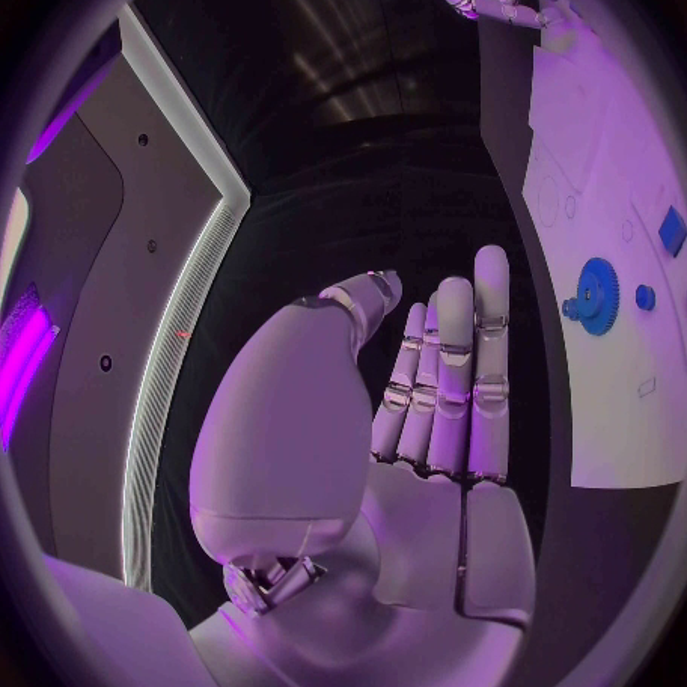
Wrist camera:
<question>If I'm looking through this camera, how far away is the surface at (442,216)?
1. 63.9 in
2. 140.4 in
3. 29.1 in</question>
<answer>3. 29.1 in</answer>
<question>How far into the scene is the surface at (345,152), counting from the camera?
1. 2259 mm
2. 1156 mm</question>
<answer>2. 1156 mm</answer>
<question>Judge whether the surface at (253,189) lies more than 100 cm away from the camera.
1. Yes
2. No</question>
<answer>1. Yes</answer>
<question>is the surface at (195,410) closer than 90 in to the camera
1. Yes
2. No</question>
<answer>1. Yes</answer>
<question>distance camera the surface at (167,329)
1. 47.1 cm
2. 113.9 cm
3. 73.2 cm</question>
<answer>2. 113.9 cm</answer>
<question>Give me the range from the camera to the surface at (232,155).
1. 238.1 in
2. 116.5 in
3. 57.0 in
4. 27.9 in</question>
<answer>3. 57.0 in</answer>
